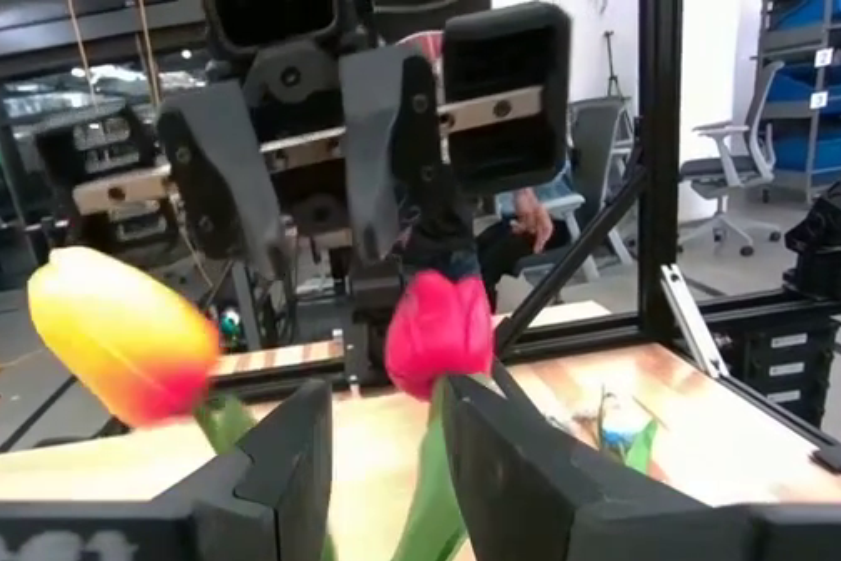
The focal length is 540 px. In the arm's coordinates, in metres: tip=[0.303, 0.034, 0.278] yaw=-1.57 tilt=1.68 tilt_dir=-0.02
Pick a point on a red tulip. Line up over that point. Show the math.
Red tulip: at (441, 333)
Spot straight below the gripper: below the image
Error right in the image ≈ 0.020 m
Error up in the image ≈ 0.061 m
Image right, in the arm's axes = (cos(yaw), sin(yaw)) = (cos(-1.57), sin(-1.57)) = (0.001, -1.000)
Image up, in the arm's axes = (-sin(yaw), cos(yaw)) = (1.000, 0.001)
Move = error right * image right + error up * image up = 0.020 * (0.001, -1.000) + 0.061 * (1.000, 0.001) = (0.061, -0.020) m
Target = tip + move = (0.303, 0.034) + (0.061, -0.020) = (0.364, 0.014) m
Length of the move = sqrt(0.061^2 + (-0.020)^2) = 0.064 m
Lined up before the move (within 0.02 m)? 0.064 >= 0.02, so no
